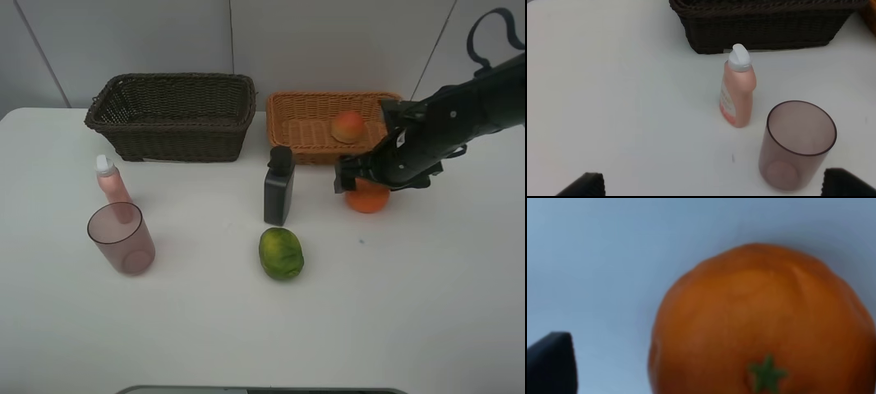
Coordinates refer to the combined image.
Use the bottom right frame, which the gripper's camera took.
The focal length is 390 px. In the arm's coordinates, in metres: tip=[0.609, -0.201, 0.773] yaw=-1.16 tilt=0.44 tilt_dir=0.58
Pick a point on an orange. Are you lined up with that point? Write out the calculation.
Orange: at (763, 317)
Spot straight below the gripper: (731, 348)
Offset right in the image ≈ 0.009 m
Offset up in the image ≈ 0.010 m
Image right, in the arm's axes = (cos(yaw), sin(yaw)) = (cos(-1.16), sin(-1.16)) = (0.399, -0.917)
Image up, in the arm's axes = (-sin(yaw), cos(yaw)) = (0.917, 0.399)
Move = offset right × image right + offset up × image up = 0.009 × (0.399, -0.917) + 0.010 × (0.917, 0.399) = (0.013, -0.004) m
New position = tip + move = (0.609, -0.201) + (0.013, -0.004) = (0.622, -0.205) m
Length of the move = √(0.013² + (-0.004)²) = 0.014 m
Lined up (within 0.02 m)? 0.014 < 0.02, so yes
